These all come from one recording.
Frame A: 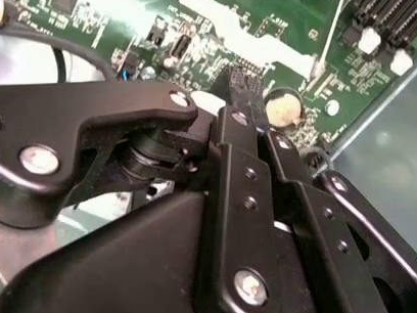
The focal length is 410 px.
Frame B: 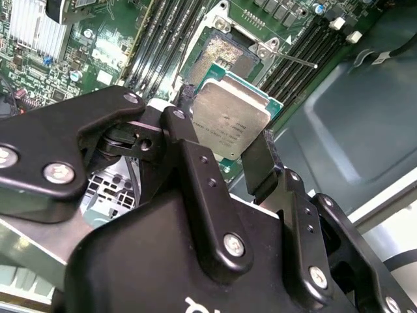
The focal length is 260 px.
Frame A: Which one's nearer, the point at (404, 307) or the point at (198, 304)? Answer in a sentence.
It's the point at (198, 304).
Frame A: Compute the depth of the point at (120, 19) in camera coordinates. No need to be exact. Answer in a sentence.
Its depth is about 196 mm.
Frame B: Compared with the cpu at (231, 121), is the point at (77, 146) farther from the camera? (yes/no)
No.
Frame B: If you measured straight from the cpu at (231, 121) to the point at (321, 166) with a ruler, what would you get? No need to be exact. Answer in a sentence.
That's roughly 101 mm.
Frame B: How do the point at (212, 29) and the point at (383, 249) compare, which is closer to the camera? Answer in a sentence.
It's the point at (212, 29).
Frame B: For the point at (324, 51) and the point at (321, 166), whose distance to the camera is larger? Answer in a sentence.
It's the point at (324, 51).
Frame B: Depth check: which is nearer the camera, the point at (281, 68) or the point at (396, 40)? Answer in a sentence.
It's the point at (396, 40).
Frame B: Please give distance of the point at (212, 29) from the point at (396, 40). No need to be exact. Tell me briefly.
Approximately 145 mm.
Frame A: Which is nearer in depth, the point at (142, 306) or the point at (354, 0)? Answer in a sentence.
It's the point at (142, 306).
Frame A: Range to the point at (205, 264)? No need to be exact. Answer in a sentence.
It's roughly 72 mm from the lens.
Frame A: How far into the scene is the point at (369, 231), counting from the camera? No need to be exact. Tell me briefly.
Estimated at 112 mm.
